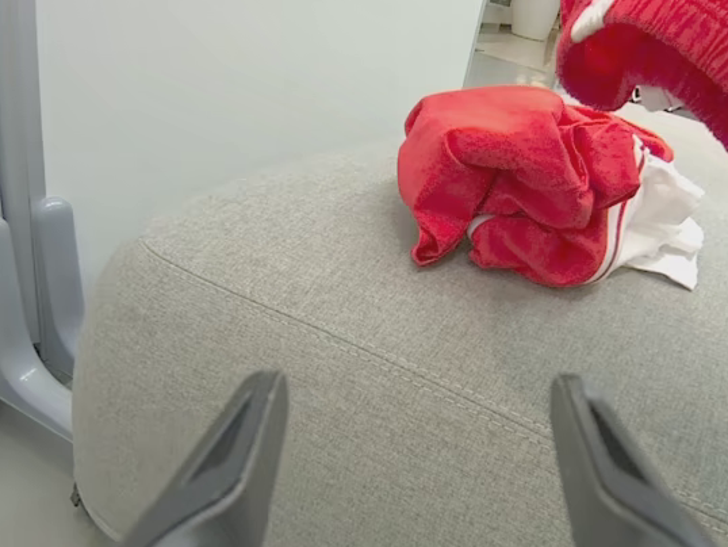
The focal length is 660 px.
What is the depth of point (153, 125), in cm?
70.2
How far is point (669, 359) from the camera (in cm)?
34.7
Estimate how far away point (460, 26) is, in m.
1.228
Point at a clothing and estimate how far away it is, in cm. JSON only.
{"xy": [533, 173], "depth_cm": 34.0}
